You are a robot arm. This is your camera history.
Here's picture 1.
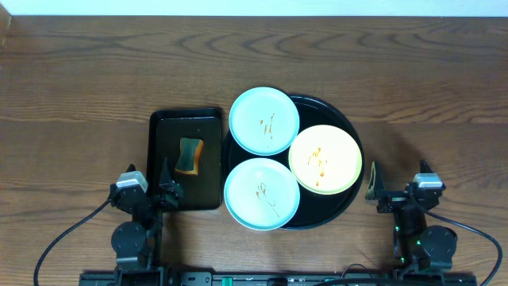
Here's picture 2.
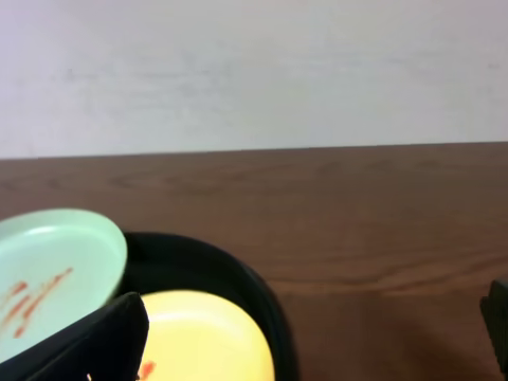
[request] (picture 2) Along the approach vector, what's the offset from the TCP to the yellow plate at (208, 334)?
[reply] 13 cm
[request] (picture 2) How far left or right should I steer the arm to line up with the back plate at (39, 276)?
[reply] 26 cm left
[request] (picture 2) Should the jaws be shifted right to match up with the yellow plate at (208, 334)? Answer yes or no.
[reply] no
